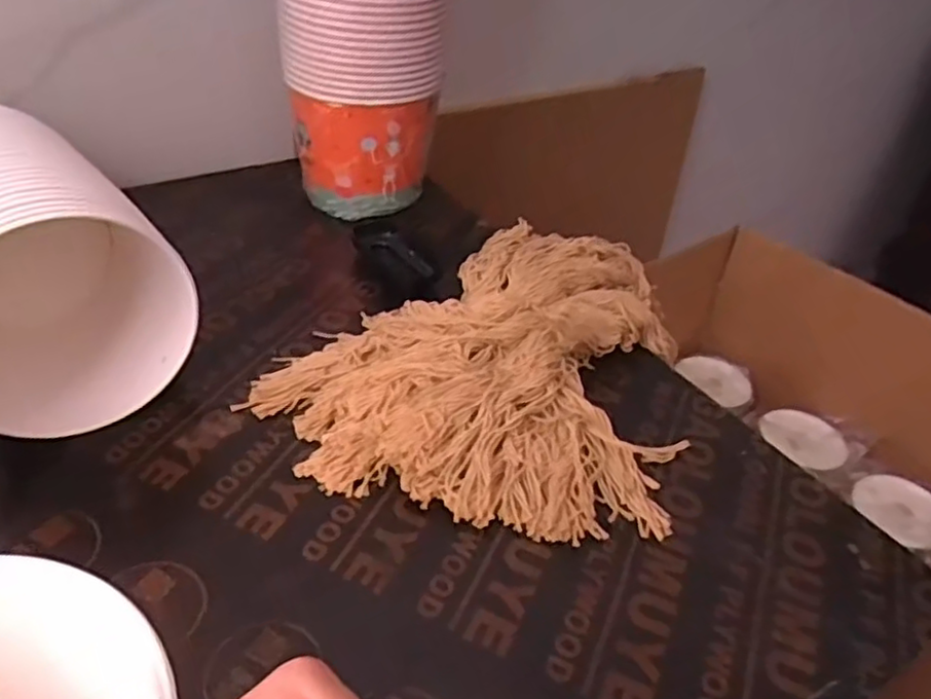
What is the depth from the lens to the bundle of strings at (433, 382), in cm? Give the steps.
Edges: (234, 408), (686, 445)
Physical size parallel to the image plane ≈ 37.6 cm
Apparent size = √((686 − 234)² + (445 − 408)²) = 454 px
Focal length ≈ 710 px
Distance from the camera = focal length × physical size / apparent size = 710 × 37.6 / 454 = 58.8 cm
